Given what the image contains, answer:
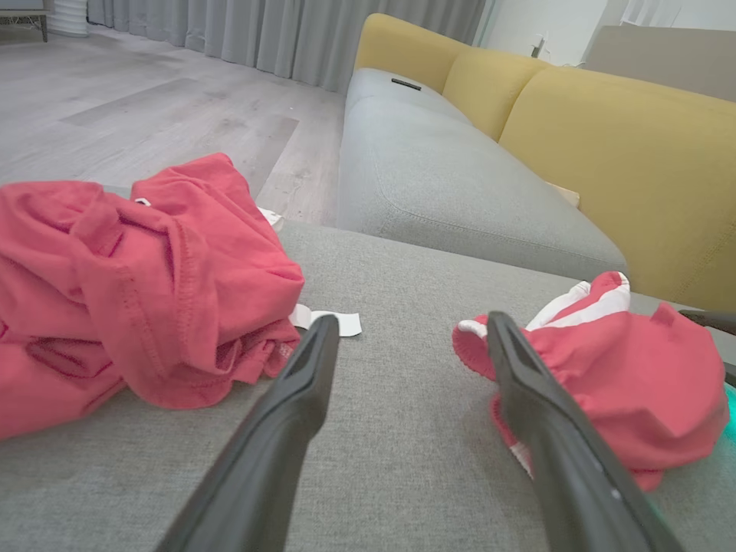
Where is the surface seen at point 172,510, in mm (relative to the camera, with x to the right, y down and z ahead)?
(-77, 93, 150)

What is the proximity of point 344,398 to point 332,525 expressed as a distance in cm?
6.5

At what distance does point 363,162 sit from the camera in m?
0.842

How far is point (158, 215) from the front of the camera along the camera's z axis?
18.0 cm

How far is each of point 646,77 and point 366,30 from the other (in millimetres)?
1939

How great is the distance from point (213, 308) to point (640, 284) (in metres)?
0.842

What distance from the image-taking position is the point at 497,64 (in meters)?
1.744

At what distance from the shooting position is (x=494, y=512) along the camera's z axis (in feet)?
0.561

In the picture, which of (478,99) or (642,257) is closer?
(642,257)

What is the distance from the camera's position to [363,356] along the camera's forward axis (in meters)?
0.238

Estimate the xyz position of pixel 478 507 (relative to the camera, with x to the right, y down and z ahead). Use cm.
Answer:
(5.4, 11.3, 17.2)

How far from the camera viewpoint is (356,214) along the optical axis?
2.288 feet

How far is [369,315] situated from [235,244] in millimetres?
101

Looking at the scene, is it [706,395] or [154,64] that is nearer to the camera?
[706,395]

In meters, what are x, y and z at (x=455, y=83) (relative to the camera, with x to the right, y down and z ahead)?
(0.553, -1.213, 2.344)

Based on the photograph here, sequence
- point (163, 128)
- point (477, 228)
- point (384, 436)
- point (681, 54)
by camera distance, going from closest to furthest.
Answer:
point (384, 436) → point (477, 228) → point (681, 54) → point (163, 128)

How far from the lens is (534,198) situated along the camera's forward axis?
2.531ft

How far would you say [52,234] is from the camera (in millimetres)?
165

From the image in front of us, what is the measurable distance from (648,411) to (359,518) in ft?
0.485

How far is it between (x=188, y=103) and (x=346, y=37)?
6.210ft

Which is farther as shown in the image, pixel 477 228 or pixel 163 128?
pixel 163 128

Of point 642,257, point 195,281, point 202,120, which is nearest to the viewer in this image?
point 195,281

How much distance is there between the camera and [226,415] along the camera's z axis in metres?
0.188
